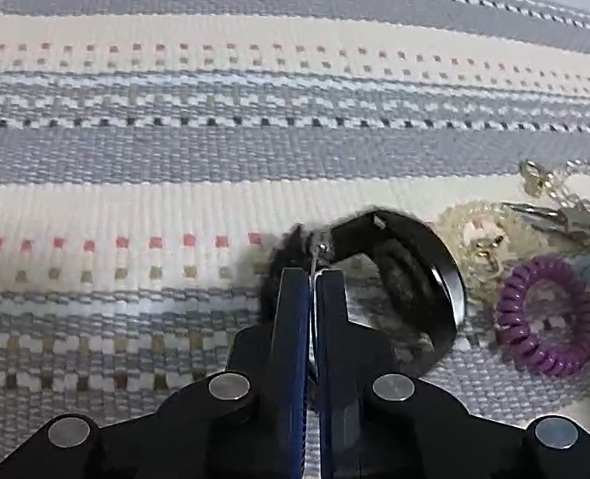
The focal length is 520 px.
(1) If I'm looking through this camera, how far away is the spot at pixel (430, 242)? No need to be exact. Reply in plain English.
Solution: The camera sees the spot at pixel (430, 242) at a depth of 169 millimeters.
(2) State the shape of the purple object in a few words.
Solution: A coiled ring
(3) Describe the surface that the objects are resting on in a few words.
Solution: Striped woven fabric
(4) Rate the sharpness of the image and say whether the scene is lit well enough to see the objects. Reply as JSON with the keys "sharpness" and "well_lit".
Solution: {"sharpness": "slightly blurry", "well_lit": true}
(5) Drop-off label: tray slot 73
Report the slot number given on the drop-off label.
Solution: The drop-off label gives slot 73.
